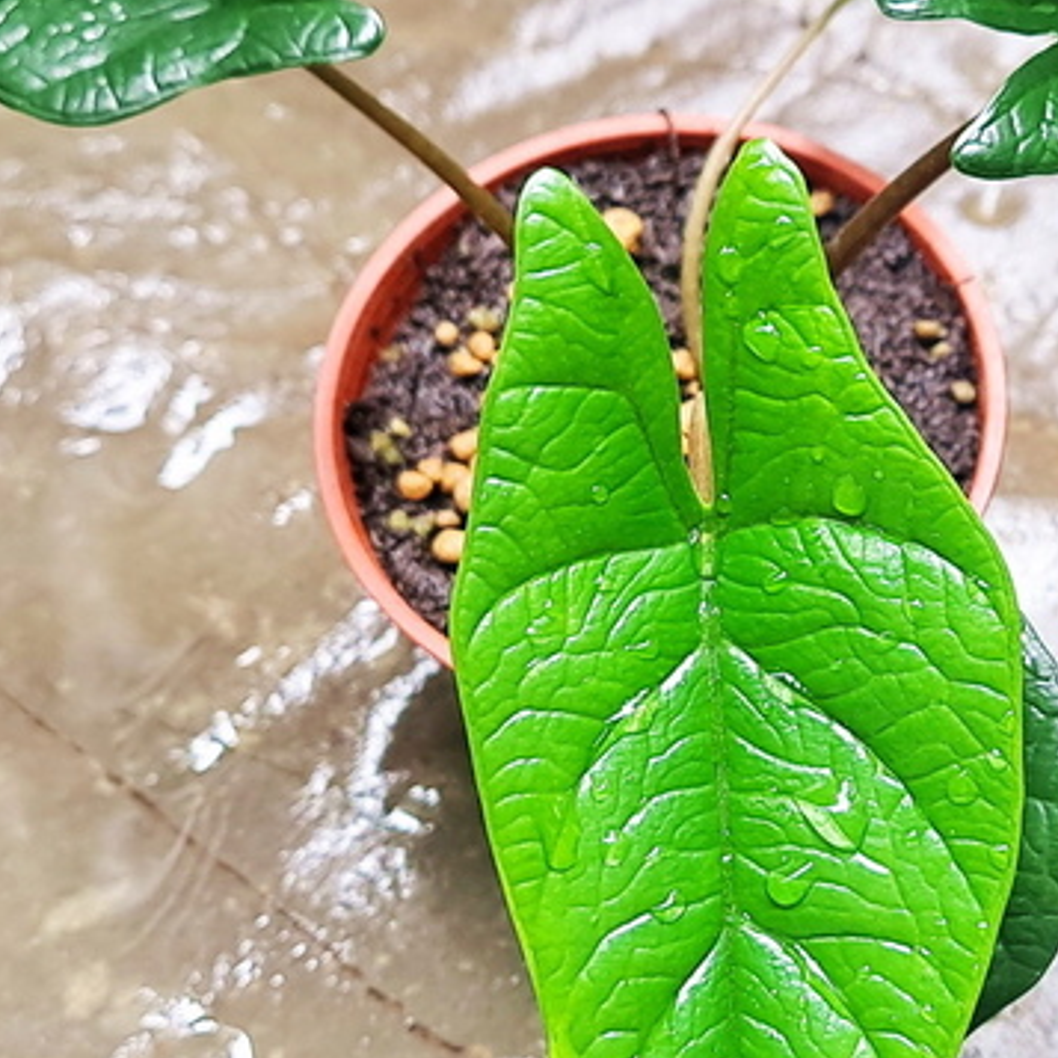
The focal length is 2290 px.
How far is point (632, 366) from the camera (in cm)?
23.2
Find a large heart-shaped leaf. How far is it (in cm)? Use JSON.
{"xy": [733, 739], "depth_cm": 23.5}
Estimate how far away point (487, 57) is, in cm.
42.8
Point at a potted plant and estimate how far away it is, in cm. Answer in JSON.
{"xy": [766, 481], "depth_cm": 23.5}
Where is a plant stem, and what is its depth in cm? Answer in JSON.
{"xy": [718, 176], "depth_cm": 32.3}
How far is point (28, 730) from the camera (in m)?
0.34
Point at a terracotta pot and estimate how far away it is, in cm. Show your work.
Pixel: (440, 229)
Edges: (312, 395), (937, 229)
Span in the image = sqrt((937 - 312)^2 + (395 - 229)^2) = 647 px
Physical span: about 9.4 cm
Distance from the camera = focal length * physical span / span in the image = 2290 * 9.4 / 647 = 33.3 cm
